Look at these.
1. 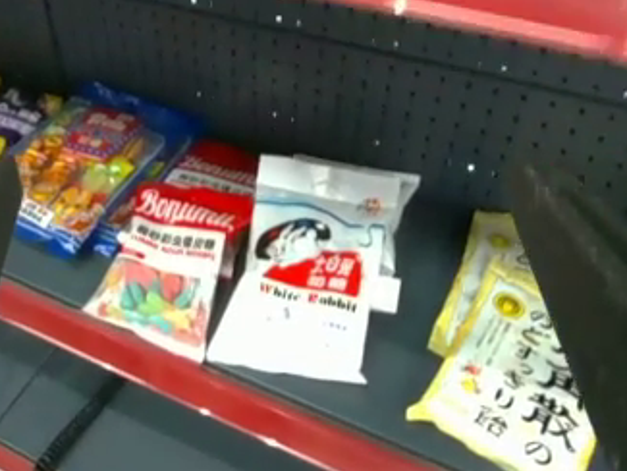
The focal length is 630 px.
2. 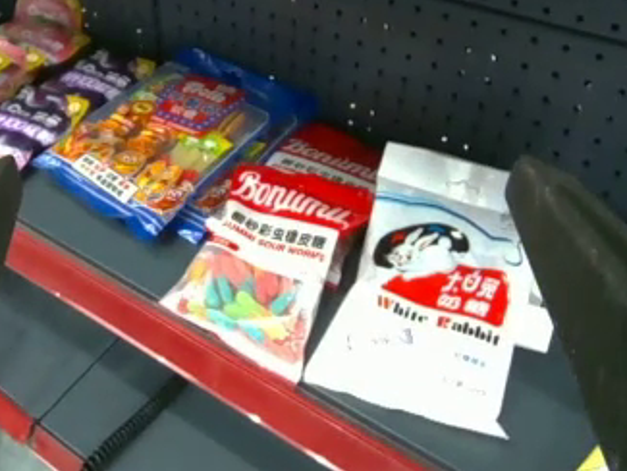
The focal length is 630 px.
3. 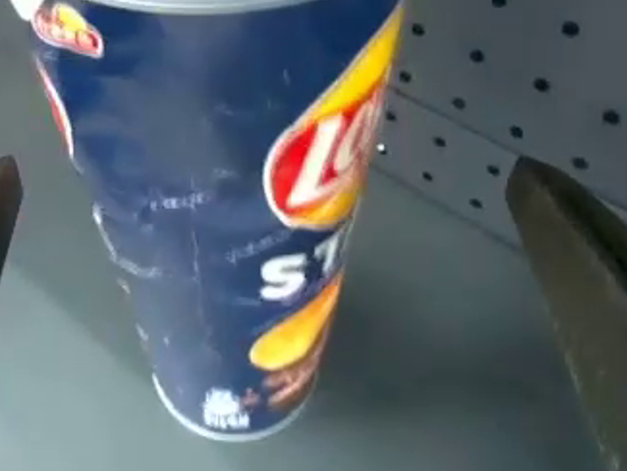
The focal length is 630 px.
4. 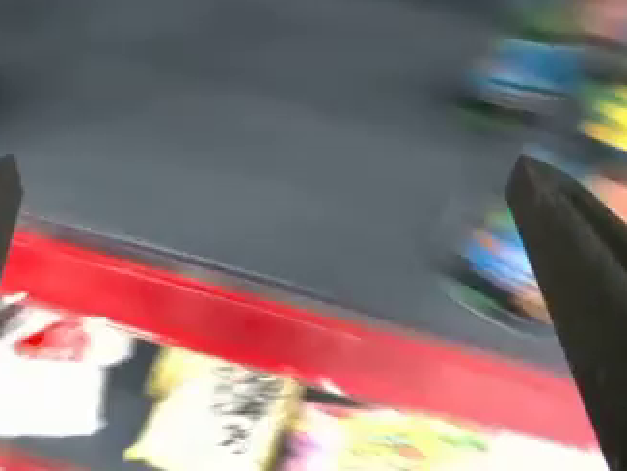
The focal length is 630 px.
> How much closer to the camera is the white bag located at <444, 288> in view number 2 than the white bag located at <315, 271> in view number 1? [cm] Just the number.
9.7
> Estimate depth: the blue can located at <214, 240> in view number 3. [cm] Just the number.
12.3
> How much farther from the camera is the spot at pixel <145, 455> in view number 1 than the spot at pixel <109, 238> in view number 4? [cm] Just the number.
60.7
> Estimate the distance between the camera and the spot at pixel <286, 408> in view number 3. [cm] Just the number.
23.1
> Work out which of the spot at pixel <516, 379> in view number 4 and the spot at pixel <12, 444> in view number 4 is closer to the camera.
spot at pixel <516, 379> in view number 4
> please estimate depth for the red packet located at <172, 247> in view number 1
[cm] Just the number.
60.0
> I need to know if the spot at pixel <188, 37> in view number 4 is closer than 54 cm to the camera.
Yes.
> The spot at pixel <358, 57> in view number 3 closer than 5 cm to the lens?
No.
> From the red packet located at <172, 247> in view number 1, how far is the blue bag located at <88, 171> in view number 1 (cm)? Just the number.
15.5
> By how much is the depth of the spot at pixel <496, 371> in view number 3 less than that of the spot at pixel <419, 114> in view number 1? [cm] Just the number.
38.3
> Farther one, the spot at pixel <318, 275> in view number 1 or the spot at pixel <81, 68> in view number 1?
spot at pixel <81, 68> in view number 1
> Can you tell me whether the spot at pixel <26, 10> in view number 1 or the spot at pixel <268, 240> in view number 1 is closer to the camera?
spot at pixel <268, 240> in view number 1
